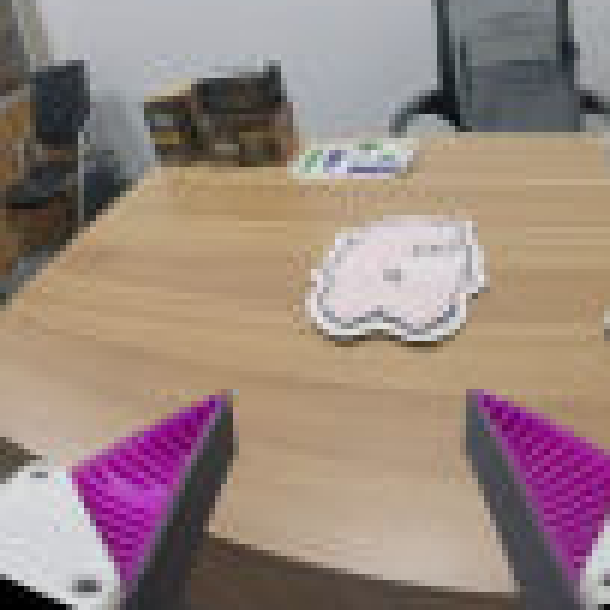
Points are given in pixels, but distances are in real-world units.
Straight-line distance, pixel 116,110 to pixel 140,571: 274 centimeters.
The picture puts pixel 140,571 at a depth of 8 centimeters.
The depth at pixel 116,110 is 244 centimeters.
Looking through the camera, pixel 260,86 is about 81 centimeters away.
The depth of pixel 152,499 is 11 centimeters.
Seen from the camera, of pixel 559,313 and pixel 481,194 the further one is pixel 481,194.
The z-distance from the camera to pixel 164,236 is 77 centimeters.
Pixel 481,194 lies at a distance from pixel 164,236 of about 47 centimeters.
